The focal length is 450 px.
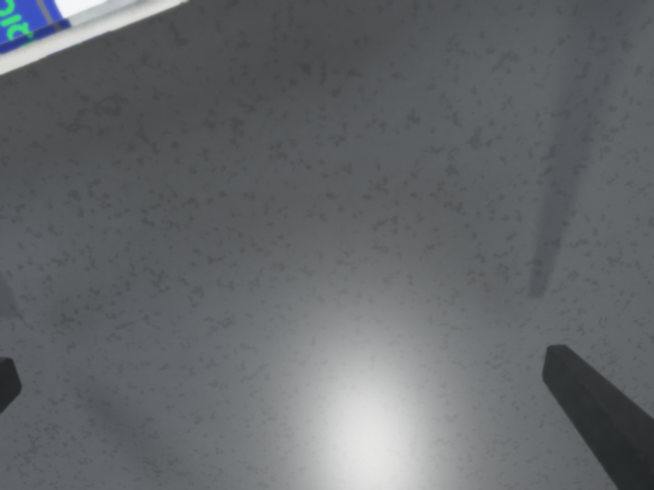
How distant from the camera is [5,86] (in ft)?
0.233

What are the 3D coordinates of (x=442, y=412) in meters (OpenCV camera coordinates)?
(0.026, 0.037, 0.099)

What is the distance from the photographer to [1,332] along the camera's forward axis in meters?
0.090

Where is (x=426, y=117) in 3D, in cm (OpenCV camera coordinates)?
(1.6, -2.1, 7.4)

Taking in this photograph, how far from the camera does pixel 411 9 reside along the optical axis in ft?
0.221

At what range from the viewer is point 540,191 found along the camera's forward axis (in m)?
0.079

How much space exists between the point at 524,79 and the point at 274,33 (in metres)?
0.040

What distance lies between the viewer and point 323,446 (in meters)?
0.103

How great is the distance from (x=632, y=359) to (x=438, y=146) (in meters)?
0.064

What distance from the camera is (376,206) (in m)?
0.080

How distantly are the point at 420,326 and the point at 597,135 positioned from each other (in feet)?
0.152

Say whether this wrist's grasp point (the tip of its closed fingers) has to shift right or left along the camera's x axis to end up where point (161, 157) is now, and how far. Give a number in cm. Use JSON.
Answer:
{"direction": "left", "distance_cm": 1.9}

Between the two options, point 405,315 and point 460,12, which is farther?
point 405,315

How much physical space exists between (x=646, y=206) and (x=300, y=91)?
0.065 m

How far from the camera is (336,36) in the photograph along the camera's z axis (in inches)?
2.71

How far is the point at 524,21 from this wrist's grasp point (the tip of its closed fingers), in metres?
0.071

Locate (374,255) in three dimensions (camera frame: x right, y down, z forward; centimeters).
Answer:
(0.9, 0.2, 8.4)

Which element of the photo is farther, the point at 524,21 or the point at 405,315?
the point at 405,315

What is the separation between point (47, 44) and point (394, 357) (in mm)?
80

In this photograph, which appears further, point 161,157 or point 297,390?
point 297,390

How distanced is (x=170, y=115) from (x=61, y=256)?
0.114ft

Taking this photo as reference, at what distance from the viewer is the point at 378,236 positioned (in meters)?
0.082

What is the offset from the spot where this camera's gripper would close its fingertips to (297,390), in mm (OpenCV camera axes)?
(2, 9, 13)

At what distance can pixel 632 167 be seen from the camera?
0.078 meters
